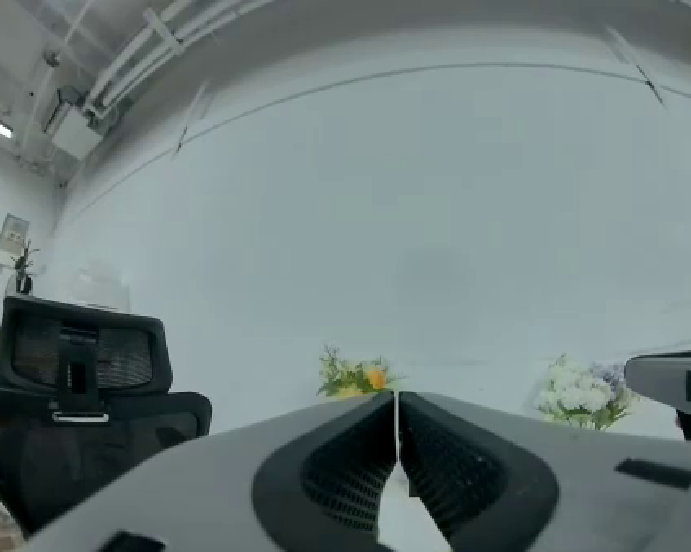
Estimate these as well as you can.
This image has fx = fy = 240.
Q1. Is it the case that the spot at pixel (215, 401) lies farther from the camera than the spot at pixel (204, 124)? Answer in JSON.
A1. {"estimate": false}

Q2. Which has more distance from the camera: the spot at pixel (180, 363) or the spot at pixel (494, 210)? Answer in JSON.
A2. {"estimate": "spot at pixel (180, 363)"}

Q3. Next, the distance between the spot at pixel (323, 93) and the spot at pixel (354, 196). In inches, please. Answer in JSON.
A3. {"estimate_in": 24}

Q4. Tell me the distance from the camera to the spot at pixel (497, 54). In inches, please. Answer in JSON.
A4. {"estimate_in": 28}

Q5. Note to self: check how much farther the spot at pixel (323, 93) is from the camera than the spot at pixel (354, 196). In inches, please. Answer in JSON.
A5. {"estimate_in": 8}

